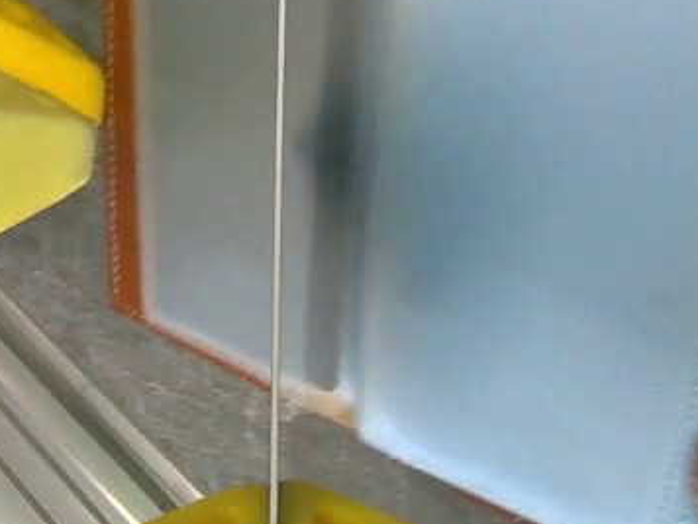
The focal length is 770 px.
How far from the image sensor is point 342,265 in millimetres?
147

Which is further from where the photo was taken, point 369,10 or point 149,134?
point 149,134

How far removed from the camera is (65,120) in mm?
141

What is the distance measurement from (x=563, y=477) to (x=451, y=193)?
50mm

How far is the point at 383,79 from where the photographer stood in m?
0.13

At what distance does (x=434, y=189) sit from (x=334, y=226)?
2.5cm

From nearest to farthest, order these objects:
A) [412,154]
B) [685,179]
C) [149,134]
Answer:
[685,179] → [412,154] → [149,134]

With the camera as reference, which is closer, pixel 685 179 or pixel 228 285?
pixel 685 179

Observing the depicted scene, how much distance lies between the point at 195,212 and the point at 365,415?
0.06 metres

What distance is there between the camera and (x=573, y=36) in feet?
0.35

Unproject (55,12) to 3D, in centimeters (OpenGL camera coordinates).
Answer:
(-7.5, 6.4, -18.7)

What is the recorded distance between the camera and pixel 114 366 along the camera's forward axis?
0.717ft

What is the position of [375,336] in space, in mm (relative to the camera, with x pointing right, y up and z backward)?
(5, -14, -144)

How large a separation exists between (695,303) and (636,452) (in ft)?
0.09

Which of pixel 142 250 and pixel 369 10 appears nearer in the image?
pixel 369 10

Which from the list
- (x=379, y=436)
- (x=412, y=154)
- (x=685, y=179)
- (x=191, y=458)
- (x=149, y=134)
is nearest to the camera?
(x=685, y=179)

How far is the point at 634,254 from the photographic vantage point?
0.11 metres

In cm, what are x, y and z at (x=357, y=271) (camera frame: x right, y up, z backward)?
(0.1, -0.2, -14.5)

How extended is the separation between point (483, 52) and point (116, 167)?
0.353ft

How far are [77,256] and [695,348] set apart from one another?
0.16 m

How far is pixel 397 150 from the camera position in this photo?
131mm

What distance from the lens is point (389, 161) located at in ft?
0.43

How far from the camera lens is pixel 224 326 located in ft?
0.57
